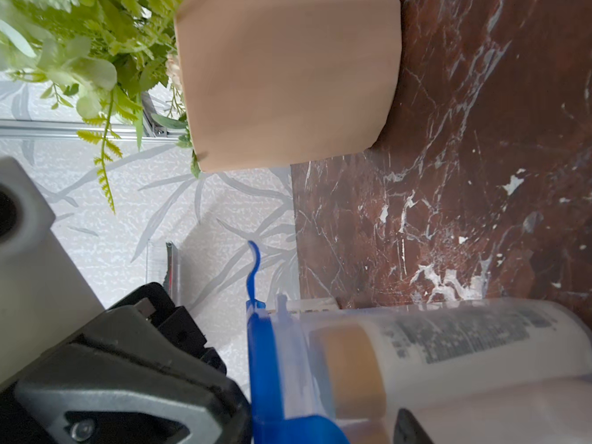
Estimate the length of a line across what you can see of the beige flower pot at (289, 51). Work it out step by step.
Actual size ≈ 17.9 cm
Opposite edges: (181, 77), (397, 77)
Apparent size = 397 − 181 = 216 px
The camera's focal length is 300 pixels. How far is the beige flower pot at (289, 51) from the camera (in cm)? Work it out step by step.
Distance = focal length × actual size ÷ apparent size = 300 × 17.9 ÷ 216 = 24.9 cm
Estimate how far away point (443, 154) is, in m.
0.225
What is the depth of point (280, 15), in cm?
22.0
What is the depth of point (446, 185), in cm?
22.2
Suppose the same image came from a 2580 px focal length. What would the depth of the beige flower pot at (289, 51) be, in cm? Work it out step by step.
Distance = focal length × actual size ÷ apparent size = 2580 × 17.9 ÷ 216 = 213.8 cm
